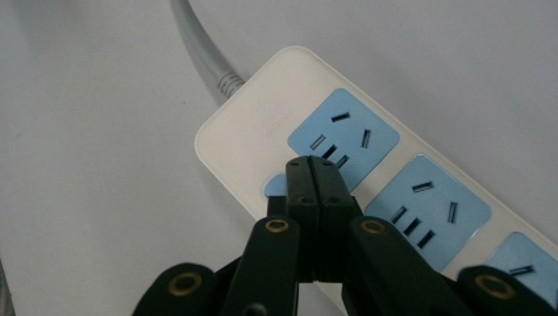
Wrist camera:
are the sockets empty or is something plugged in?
the sockets you can see are empty, with nothing plugged in.
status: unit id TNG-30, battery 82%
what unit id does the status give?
TNG-30
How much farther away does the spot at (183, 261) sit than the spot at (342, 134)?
About 2.8 cm further away.
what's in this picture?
a black robot gripper is over a white power strip with blue socket panels, lying on a pale surface.
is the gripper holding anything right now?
it doesn't look like it's holding anything, as its fingers are closed together.
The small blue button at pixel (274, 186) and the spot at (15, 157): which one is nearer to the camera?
The closer one is the small blue button at pixel (274, 186).
